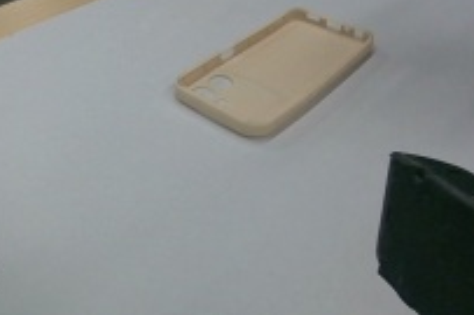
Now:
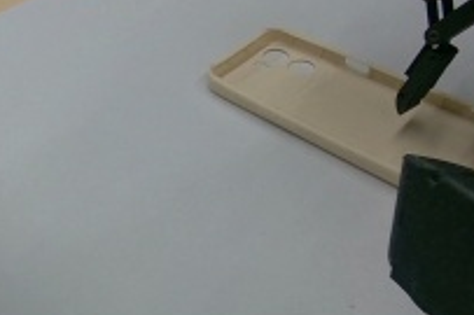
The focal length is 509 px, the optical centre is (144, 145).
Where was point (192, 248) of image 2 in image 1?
[197, 284]
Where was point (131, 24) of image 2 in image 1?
[145, 52]
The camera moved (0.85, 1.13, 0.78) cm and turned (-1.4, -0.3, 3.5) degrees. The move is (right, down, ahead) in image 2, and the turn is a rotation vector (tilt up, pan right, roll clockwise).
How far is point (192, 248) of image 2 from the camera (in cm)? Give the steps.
Same point in image 1: (197, 284)
Lens distortion: small
Without the rotation = (197, 284) rotated by (1.4, 0.3, -3.5) degrees = (207, 267)
Disparity in y = 267 − 248 = 19 px
Pixels from centre = 267 − 145 = 122 px
Depth = (focal length × move down − pixels from centre × move ahead) ÷ disparity = (509 × 1.13 − 122 × 0.78) ÷ 19 = (575.17 − 95.16) ÷ 19 = 480.01 ÷ 19 = 25.3 cm
